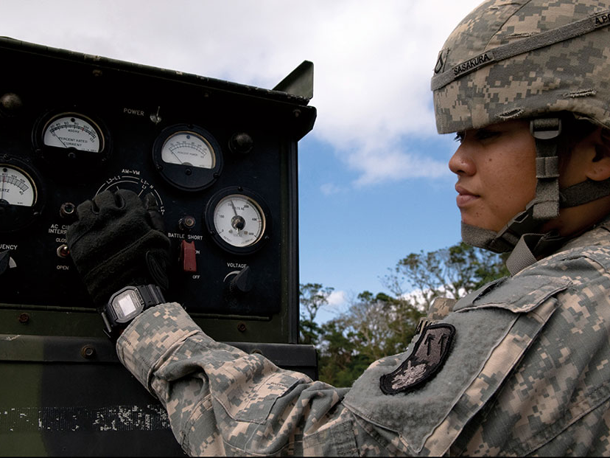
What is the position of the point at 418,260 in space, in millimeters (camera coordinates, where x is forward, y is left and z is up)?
(13162, -2272, -637)

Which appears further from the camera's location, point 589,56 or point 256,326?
point 256,326

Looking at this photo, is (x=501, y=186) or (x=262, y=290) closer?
(x=501, y=186)

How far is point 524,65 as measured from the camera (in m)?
1.58

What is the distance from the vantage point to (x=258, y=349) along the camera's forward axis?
2107 mm

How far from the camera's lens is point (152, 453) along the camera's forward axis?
1.82 metres

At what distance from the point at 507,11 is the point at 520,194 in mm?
467

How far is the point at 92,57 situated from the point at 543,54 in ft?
4.33

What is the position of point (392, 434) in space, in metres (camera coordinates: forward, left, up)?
(1.21, -0.16, -0.38)

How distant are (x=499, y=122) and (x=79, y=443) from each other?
1.37 m

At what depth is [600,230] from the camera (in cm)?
158

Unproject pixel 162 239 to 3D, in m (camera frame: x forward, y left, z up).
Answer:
(1.85, 0.41, -0.03)

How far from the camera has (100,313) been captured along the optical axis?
1.83 meters

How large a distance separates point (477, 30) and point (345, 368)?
33.0 feet

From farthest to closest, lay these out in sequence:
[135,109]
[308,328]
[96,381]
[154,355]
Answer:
[308,328] > [135,109] > [96,381] > [154,355]

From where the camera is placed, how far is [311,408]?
1331 mm

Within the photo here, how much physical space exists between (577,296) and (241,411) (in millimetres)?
712

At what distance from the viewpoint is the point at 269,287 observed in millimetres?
2316

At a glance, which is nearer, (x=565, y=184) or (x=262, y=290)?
(x=565, y=184)

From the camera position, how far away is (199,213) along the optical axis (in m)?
2.24

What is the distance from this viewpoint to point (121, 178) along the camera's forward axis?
2143mm

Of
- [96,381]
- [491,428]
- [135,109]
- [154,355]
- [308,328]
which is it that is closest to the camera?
[491,428]

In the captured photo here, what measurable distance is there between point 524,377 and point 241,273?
3.76ft
